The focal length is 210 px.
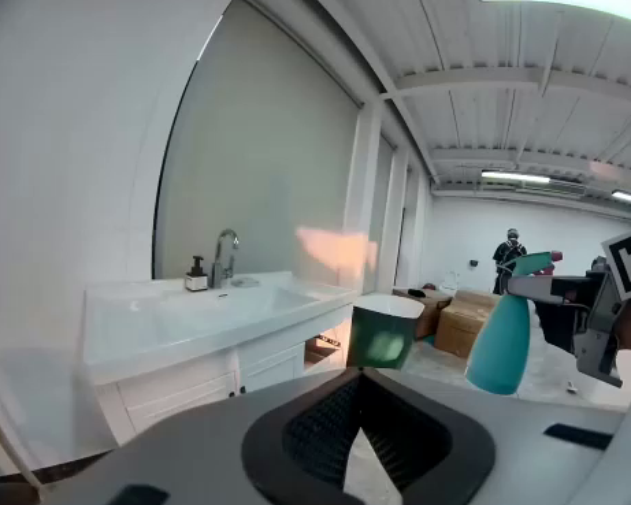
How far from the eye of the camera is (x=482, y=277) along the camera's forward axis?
370.6 centimetres

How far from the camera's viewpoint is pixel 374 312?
1.12m

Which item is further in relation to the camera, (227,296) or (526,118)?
(526,118)

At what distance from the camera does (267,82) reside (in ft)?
3.87

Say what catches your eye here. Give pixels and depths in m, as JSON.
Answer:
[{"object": "spray bottle", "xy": [505, 345], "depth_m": 0.169}]

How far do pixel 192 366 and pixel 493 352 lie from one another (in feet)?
2.02

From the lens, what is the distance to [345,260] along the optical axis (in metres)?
2.02

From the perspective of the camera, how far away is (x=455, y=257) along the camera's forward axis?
4.12m

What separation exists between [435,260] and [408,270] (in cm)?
152.8

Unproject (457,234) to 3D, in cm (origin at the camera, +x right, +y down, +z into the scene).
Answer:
(331.8, -45.6, 411.6)

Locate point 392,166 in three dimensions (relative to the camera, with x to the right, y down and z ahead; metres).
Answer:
(1.129, -1.341, 2.877)

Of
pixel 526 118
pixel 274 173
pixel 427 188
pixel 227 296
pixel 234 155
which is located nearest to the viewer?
pixel 227 296

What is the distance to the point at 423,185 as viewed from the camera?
3.72 m

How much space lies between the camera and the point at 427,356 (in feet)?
5.70

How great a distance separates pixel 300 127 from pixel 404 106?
152.6cm

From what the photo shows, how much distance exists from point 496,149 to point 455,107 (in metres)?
1.33

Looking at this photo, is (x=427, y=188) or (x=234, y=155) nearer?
(x=234, y=155)

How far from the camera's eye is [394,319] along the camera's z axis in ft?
3.65
